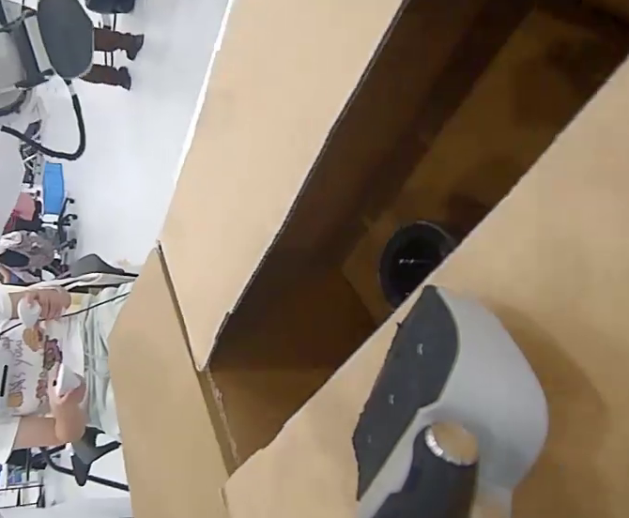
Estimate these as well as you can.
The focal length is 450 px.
Looking through the camera, the spot at pixel [302, 44] is about 18.2 cm away.
From the viewpoint of this photo, the spot at pixel [257, 64] is 20.6 cm away.
Along the camera's viewing axis, the spot at pixel [91, 438] is 109.7 cm out.
